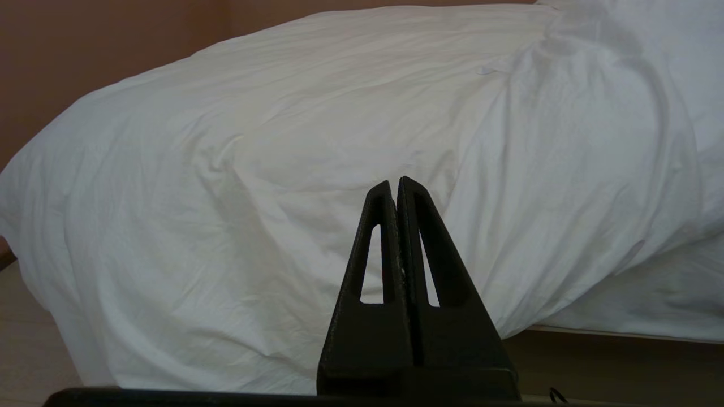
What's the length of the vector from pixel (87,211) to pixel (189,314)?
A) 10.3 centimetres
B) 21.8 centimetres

B) 21.8 centimetres

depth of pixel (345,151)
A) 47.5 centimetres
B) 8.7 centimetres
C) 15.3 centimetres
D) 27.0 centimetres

A) 47.5 centimetres

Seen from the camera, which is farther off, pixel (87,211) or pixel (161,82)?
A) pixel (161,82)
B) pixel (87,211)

A) pixel (161,82)

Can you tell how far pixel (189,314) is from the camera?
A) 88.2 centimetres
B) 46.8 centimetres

B) 46.8 centimetres

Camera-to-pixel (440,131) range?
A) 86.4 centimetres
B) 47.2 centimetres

B) 47.2 centimetres

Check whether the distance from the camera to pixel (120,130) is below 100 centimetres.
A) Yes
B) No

A) Yes

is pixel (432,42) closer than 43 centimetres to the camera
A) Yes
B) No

B) No

